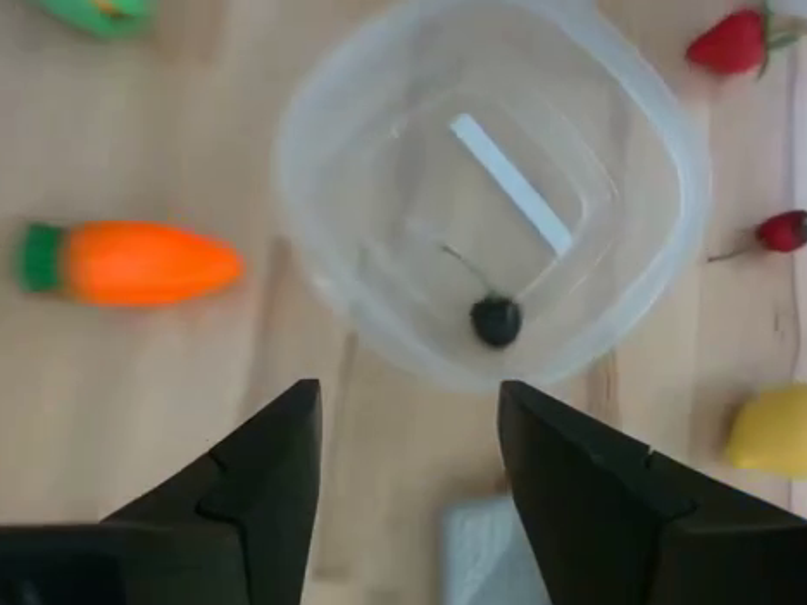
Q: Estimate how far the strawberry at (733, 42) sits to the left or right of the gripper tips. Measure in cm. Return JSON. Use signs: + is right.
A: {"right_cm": 17.7}
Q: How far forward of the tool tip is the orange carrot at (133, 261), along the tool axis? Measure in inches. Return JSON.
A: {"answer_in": 5.0}
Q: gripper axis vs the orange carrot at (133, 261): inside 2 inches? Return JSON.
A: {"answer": false}
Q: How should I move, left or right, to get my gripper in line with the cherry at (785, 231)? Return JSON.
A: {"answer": "right"}
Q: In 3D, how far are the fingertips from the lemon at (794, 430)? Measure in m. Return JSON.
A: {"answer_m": 0.242}
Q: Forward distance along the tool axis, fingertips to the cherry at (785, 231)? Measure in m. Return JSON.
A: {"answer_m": 0.184}
